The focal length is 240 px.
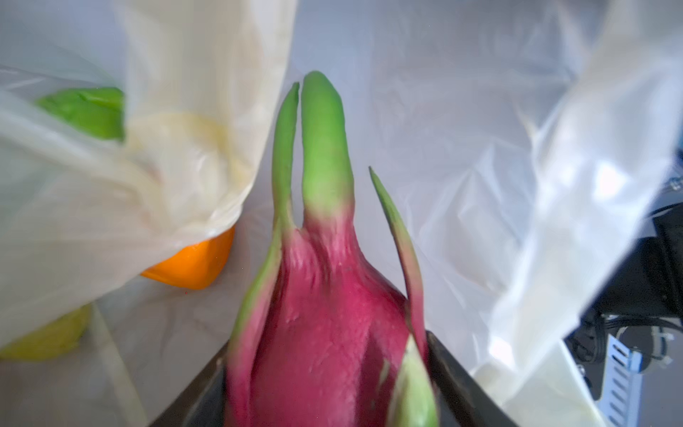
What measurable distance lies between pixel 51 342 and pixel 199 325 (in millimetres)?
77

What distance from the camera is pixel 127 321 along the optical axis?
0.16 meters

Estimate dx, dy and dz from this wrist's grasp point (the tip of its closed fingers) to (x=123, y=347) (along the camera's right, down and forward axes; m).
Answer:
(-0.132, 0.031, 0.057)

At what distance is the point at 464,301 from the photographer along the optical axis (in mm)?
211

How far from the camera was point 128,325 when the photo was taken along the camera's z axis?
0.15 meters

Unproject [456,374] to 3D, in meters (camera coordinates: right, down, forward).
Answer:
(0.033, 0.041, 0.064)

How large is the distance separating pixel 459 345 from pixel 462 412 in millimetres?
174

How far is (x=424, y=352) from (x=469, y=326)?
169 mm

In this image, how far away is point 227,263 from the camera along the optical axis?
17.8 cm

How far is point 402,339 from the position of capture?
7.0 cm

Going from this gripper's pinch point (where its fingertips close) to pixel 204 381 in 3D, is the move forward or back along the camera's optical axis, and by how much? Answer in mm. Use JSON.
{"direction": "back", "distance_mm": 32}

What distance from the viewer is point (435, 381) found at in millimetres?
68

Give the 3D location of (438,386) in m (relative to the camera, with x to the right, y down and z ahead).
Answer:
(0.029, 0.046, 0.066)

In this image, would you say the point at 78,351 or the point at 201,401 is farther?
the point at 78,351

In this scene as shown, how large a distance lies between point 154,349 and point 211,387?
0.435ft

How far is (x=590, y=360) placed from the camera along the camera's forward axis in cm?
21.2

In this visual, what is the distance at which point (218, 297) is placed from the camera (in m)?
0.17

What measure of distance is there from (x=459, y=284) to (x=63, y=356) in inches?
11.18

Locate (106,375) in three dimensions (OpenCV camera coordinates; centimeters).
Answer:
(-13.8, 9.5, 14.6)

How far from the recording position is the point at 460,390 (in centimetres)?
6.0

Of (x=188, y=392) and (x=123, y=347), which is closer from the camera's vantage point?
(x=188, y=392)

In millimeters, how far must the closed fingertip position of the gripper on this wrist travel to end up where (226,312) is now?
109
